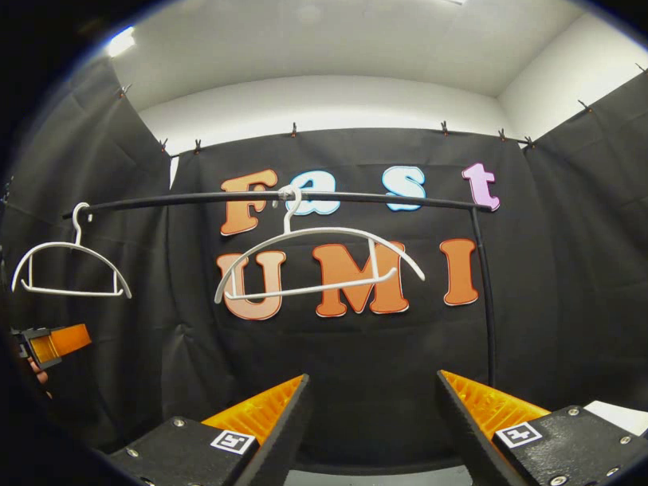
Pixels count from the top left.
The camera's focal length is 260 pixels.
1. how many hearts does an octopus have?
an octopus has three hearts.
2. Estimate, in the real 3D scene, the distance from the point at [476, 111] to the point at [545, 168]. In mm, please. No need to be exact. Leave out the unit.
1179
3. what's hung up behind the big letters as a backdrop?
black fabric curtains
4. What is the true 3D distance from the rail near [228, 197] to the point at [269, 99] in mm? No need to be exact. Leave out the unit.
2002
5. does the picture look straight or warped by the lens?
it looks warped, with a strong fisheye curve and dark corners.
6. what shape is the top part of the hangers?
they curve over in a wide arch with a hook on top.
